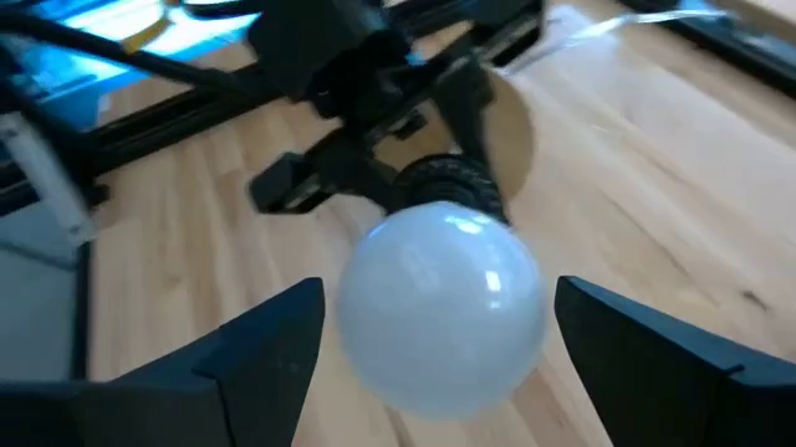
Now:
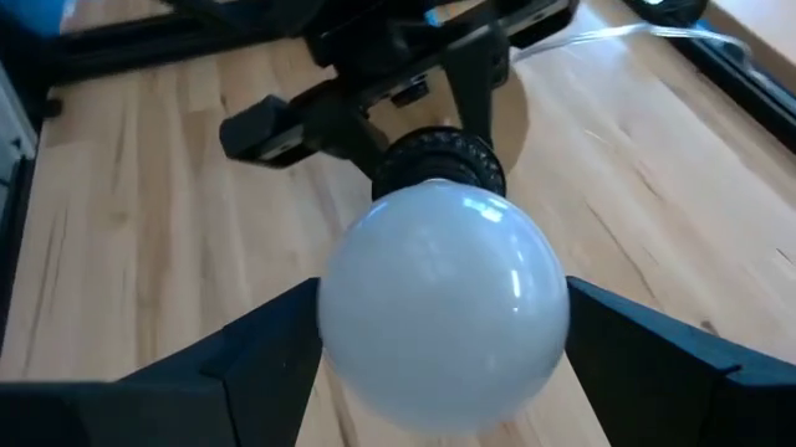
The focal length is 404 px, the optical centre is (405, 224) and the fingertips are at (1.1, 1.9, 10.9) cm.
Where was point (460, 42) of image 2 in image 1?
[443, 76]
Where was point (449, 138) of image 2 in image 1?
[442, 164]
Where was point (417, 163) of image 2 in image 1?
[419, 190]
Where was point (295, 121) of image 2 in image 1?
[310, 170]
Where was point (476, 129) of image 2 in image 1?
[471, 150]
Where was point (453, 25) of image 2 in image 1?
[435, 61]
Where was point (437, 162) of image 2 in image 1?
[435, 186]
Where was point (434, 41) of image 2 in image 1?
[423, 77]
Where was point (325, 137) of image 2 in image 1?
[339, 180]
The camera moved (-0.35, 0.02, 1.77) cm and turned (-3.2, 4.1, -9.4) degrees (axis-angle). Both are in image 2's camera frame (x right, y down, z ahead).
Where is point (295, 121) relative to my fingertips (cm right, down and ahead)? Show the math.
In image 1: (310, 170)
Lens distortion: small
Corrected for the turn = (310, 170) rotated by (3.2, -4.1, 9.4) degrees = (290, 128)
Shift in y = 128 - 121 = 7 px, too small to triangulate
Estimated depth ≈ 19.8 cm
Right of the camera = (x - centre x) × depth / focal length = (295 - 405) × 19.8 / 404 = -5.4 cm
Down from the camera = (y - centre y) × depth / focal length = (121 - 224) × 19.8 / 404 = -5.0 cm
Offset = (right, down, depth) - fingertips = (-5.4, -5.0, 19.8) - (1.1, 1.9, 10.9) = (-6.5, -6.9, 8.9) cm
Between the fingers? no
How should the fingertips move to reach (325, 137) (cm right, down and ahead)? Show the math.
In image 1: (339, 180)
Lens distortion: small
Corrected for the turn = (339, 180) rotated by (3.2, -4.1, 9.4) degrees = (319, 143)
Shift in x = 319 - 325 = -6 px, too small to triangulate
Estimated depth ≈ 19.2 cm
Right of the camera = (x - centre x) × depth / focal length = (325 - 405) × 19.2 / 404 = -3.8 cm
Down from the camera = (y - centre y) × depth / focal length = (137 - 224) × 19.2 / 404 = -4.1 cm
Offset = (right, down, depth) - fingertips = (-3.8, -4.1, 19.2) - (1.1, 1.9, 10.9) = (-4.9, -6.0, 8.3) cm
Between the fingers? no
